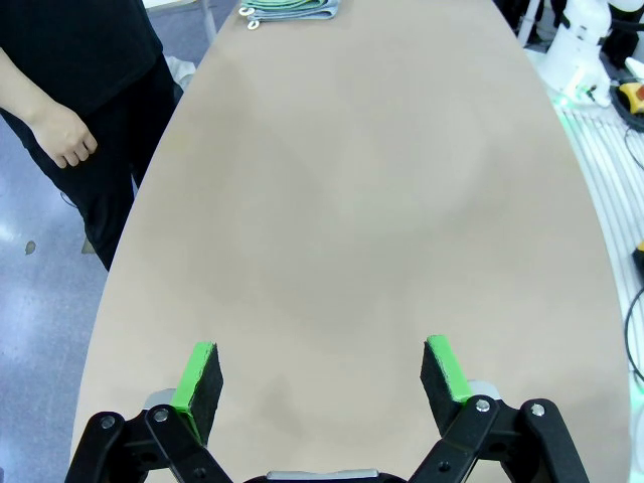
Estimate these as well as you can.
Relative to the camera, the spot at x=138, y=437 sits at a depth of 8 centimetres.
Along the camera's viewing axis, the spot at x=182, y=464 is 7 centimetres out.
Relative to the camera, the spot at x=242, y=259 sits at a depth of 38 centimetres.
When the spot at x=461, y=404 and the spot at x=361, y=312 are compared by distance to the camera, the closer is the spot at x=461, y=404.
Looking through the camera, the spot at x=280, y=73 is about 52 centimetres away.
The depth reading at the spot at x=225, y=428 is 30 centimetres.
